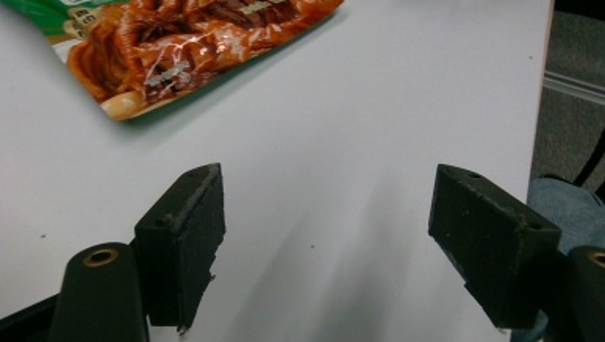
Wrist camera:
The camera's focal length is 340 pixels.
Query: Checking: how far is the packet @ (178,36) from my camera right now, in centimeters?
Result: About 19.0 cm
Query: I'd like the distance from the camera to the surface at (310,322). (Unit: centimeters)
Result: About 12.3 cm
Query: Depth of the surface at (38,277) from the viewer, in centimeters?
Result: About 13.0 cm
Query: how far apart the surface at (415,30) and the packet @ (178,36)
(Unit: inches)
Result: About 5.9 in
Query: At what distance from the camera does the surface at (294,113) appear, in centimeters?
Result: About 18.0 cm
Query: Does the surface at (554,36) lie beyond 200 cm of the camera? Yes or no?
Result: No
